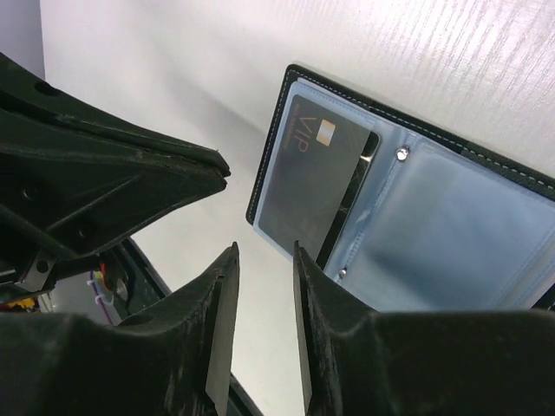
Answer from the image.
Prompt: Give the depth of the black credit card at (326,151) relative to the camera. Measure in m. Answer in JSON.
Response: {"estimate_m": 0.169}

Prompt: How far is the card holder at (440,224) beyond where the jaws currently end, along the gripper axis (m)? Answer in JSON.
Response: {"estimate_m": 0.006}

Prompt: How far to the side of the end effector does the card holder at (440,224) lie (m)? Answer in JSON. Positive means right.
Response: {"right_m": 0.074}

